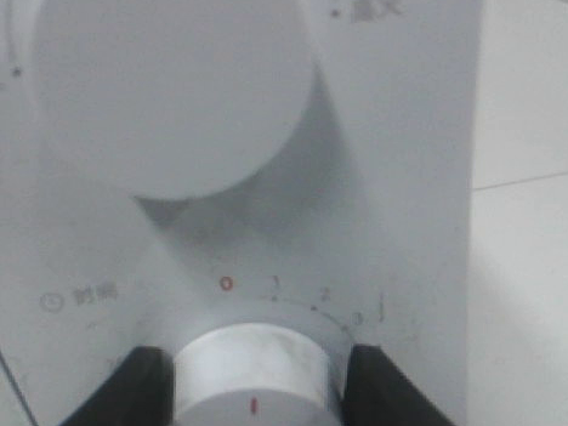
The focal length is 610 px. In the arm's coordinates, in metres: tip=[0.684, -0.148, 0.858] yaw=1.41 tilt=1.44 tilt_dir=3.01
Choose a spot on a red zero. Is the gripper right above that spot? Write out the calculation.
Red zero: at (225, 284)
Spot straight below the gripper: (254, 392)
Error right in the image ≈ 0.000 m
Error up in the image ≈ 0.002 m
Image right, in the arm's axes = (cos(yaw), sin(yaw)) = (cos(1.41), sin(1.41)) = (0.160, 0.987)
Image up, in the arm's axes = (-sin(yaw), cos(yaw)) = (-0.987, 0.160)
Move = error right × image right + error up × image up = 0.000 × (0.160, 0.987) + 0.002 × (-0.987, 0.160) = (-0.002, 0.000) m
Target = tip + move = (0.684, -0.148) + (-0.002, 0.000) = (0.682, -0.148) m
Length of the move = √((-0.002)² + 0.000²) = 0.002 m
Lined up (within 0.02 m)? 0.002 < 0.02, so yes
